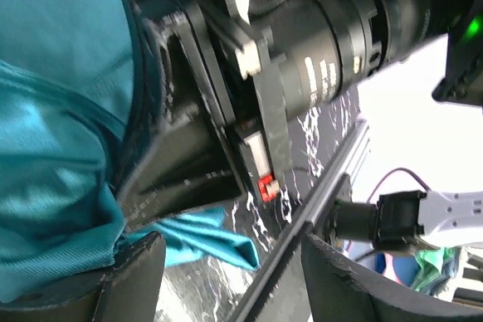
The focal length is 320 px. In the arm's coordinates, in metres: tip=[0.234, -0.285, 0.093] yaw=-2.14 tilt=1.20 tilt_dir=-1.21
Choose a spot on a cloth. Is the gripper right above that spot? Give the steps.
Cloth: pixel (52, 59)
Spot straight below the gripper: (119, 228)
Gap right in the image ≈ -0.041 m
Gap up in the image ≈ 0.086 m
Image right, in the arm's axes = (cos(yaw), sin(yaw)) = (cos(-2.14), sin(-2.14)) = (-0.539, -0.842)
Image up, in the arm's axes = (-sin(yaw), cos(yaw)) = (0.842, -0.539)
Move = gap right × image right + gap up × image up = -0.041 × (-0.539, -0.842) + 0.086 × (0.842, -0.539) = (0.095, -0.012) m
New position = tip + move = (0.234, -0.285) + (0.095, -0.012) = (0.329, -0.297) m
Distance to move = √(0.095² + (-0.012)²) = 0.096 m
Lined up (within 0.02 m)? 0.096 ≥ 0.02, so no
